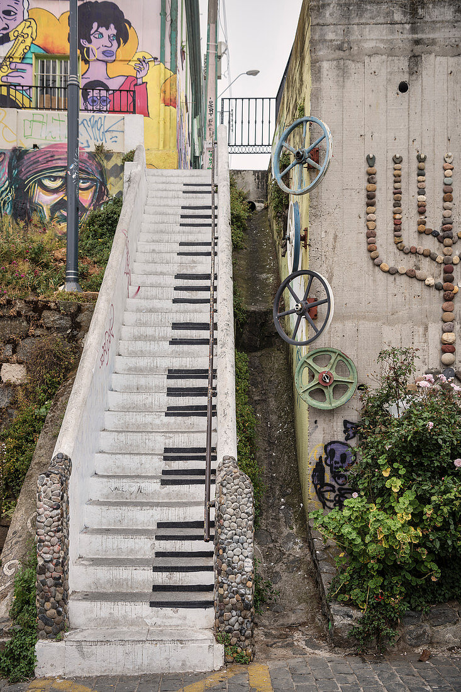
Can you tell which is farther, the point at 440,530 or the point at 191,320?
the point at 191,320

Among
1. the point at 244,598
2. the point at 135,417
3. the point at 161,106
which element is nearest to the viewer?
the point at 244,598

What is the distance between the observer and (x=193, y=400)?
665 cm

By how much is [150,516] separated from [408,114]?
521 centimetres

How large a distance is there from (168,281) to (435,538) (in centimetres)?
490

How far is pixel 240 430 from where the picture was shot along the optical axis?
7.23 meters

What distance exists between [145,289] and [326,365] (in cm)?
288

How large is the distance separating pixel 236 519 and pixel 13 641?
2.09 metres

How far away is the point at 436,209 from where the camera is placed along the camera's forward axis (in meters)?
6.59

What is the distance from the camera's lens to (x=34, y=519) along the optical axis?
5883 mm

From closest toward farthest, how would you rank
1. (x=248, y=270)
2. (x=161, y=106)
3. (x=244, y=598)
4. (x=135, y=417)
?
(x=244, y=598) → (x=135, y=417) → (x=248, y=270) → (x=161, y=106)

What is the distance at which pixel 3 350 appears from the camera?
7934 millimetres

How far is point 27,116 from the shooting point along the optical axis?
1194cm

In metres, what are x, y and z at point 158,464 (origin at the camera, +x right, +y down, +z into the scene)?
(-0.74, 1.22, 5.98)

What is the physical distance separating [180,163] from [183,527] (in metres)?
12.8

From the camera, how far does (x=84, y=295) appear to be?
8430mm

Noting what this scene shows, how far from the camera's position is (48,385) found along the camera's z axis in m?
7.59

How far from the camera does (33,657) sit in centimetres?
468

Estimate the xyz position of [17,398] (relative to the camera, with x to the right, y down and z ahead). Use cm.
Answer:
(-277, 68, 755)

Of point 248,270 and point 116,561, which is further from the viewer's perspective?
point 248,270

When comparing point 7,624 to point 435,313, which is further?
point 435,313

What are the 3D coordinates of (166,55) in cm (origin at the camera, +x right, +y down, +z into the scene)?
(-151, -684, 1362)

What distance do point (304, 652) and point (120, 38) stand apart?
43.8ft
